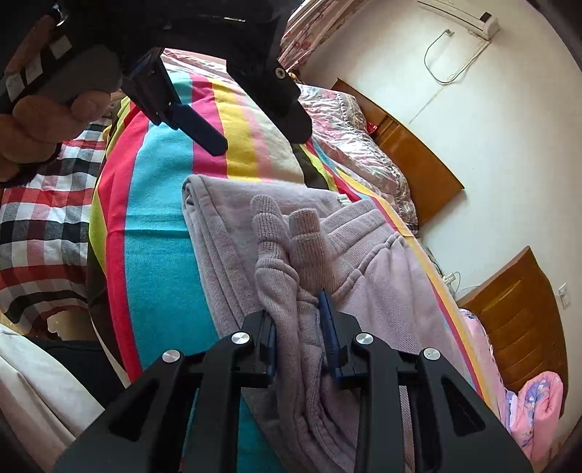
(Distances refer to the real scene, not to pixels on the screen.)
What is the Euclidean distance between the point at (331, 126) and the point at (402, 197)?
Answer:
69.3 cm
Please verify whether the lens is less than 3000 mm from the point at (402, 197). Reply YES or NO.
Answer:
YES
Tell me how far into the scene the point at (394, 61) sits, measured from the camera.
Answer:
134.9 cm
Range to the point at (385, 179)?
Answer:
121.8 cm
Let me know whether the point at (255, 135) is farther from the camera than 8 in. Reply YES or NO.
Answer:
YES
